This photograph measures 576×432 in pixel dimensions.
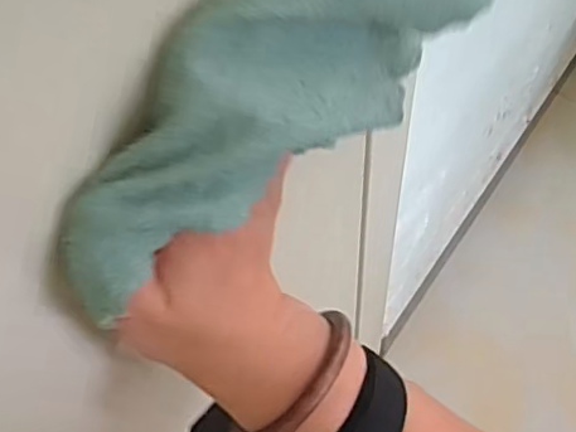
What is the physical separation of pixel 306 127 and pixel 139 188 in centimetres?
6.0

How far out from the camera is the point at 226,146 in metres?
0.236

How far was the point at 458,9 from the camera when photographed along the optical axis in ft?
0.987

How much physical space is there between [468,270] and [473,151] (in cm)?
22.4

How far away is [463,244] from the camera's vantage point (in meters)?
1.075

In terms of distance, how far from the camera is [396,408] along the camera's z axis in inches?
12.42

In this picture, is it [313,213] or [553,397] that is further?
[553,397]

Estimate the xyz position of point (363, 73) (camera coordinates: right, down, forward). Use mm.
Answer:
(31, -58, 285)

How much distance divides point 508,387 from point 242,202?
0.826 metres

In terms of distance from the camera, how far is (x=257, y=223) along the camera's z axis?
0.956ft

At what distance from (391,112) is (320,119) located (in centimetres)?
4.9

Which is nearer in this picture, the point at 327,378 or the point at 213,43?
the point at 213,43

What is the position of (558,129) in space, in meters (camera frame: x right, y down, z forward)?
(0.481, -0.154, 1.202)

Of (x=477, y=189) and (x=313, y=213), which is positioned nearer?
(x=313, y=213)

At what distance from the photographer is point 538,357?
0.966 m

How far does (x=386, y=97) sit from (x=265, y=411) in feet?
0.464

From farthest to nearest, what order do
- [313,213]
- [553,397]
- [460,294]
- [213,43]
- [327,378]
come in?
[460,294] → [553,397] → [313,213] → [327,378] → [213,43]

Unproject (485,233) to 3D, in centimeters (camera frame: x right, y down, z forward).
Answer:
(30.6, 2.8, 106.9)

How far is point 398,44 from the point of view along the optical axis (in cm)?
33.6

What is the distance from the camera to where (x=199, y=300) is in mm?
276

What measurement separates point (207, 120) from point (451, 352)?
0.876 m

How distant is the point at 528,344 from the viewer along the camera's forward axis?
97.4 centimetres

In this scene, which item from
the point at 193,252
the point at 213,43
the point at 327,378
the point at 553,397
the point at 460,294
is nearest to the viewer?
the point at 213,43
